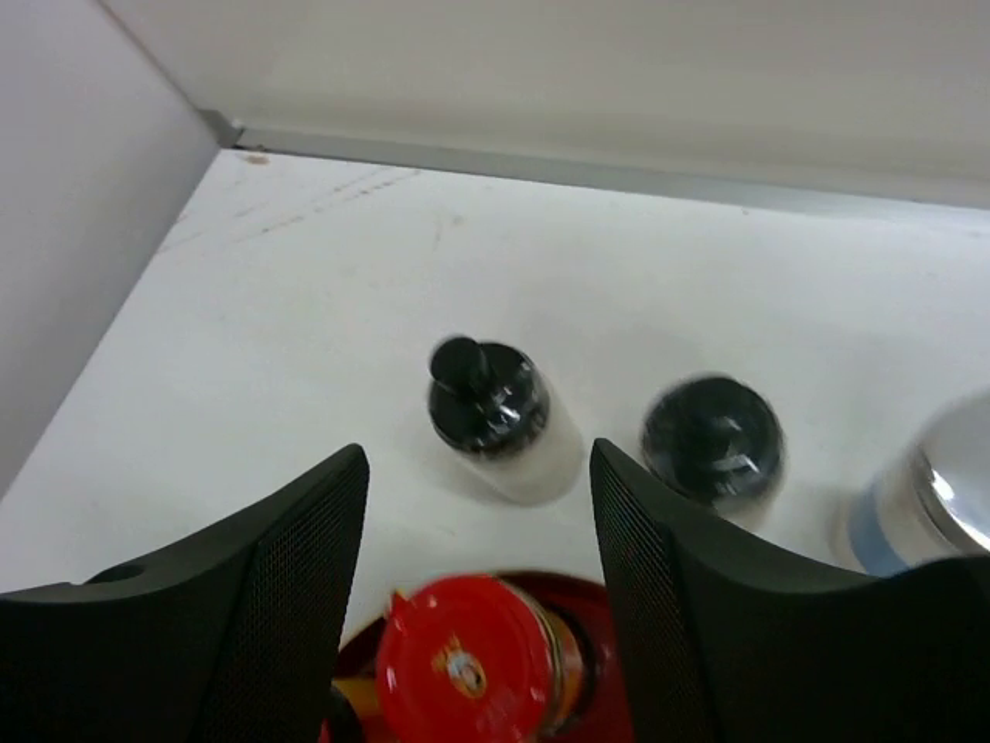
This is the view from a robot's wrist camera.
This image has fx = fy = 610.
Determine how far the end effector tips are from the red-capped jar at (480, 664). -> 107 mm
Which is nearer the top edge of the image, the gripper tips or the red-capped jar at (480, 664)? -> the gripper tips
